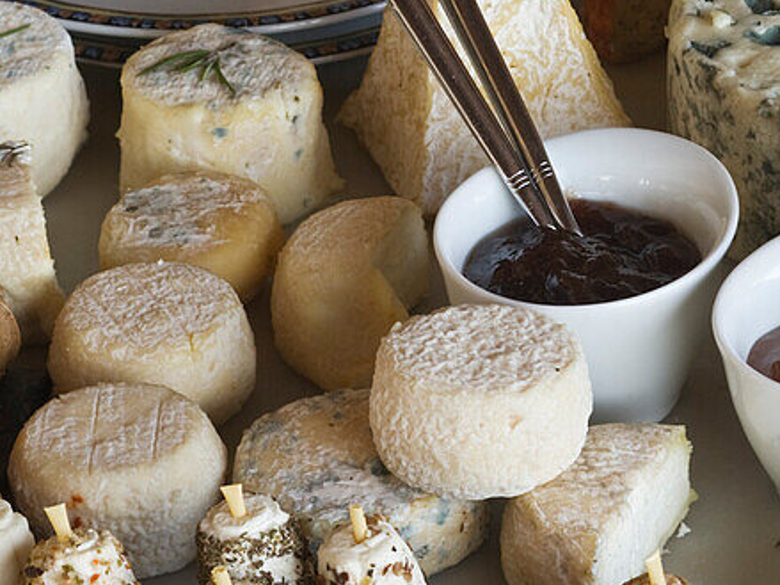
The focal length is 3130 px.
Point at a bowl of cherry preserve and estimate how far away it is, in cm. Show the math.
Position in the image: (613, 258)
Endpoints: (450, 196), (713, 303)
Size in pixels = √((713 - 450)² + (303 - 196)²) = 284 px
Real size ≈ 9.6 cm
Distance = focal length · real size / size in pixels = 3130 · 9.6 / 284 = 105.8 cm
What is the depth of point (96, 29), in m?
1.234
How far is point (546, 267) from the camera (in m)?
1.065
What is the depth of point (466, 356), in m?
0.988
